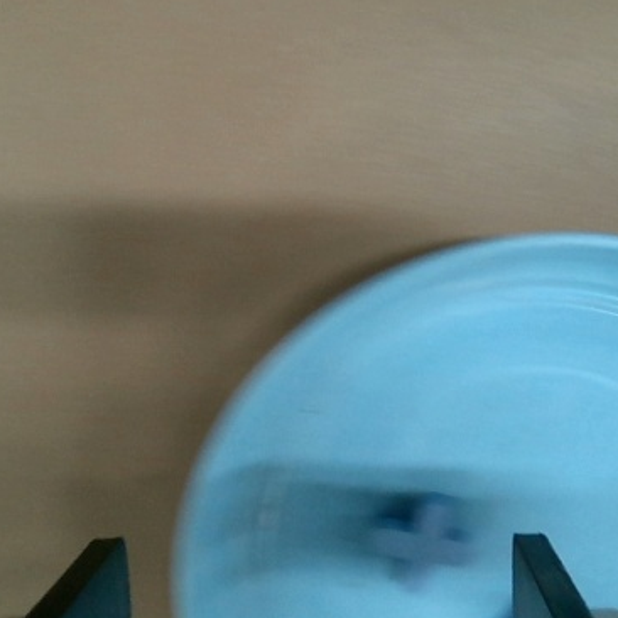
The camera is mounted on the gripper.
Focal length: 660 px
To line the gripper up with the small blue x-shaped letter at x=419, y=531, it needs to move 0.027 m right.
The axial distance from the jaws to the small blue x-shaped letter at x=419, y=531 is 0.026 m.
